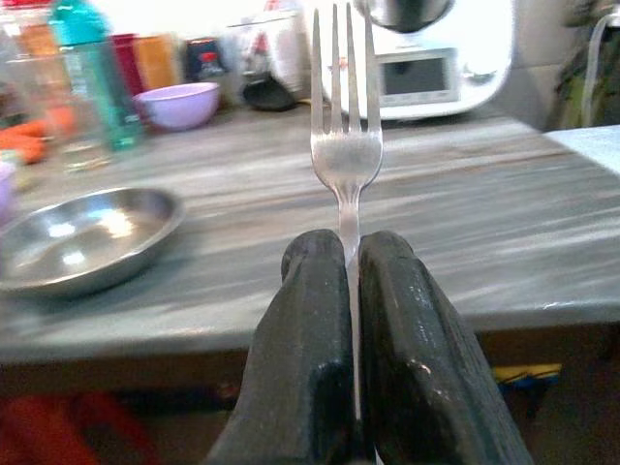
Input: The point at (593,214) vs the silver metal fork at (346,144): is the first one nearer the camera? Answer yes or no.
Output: no
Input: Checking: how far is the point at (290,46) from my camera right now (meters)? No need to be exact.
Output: about 0.75 m
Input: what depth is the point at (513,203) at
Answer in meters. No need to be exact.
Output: about 0.34 m
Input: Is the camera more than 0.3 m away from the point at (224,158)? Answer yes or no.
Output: yes
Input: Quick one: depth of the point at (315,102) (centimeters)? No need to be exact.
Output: about 14 cm
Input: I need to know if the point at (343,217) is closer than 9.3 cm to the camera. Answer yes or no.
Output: no
